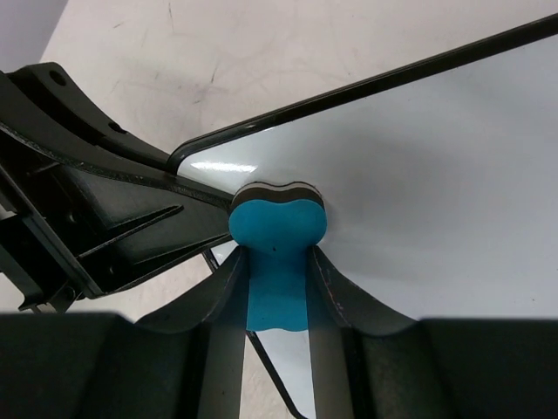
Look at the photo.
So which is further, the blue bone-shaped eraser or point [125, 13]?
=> point [125, 13]
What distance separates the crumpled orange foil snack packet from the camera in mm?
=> not in this picture
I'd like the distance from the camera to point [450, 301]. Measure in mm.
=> 161
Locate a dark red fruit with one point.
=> not in this picture
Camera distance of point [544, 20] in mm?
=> 105
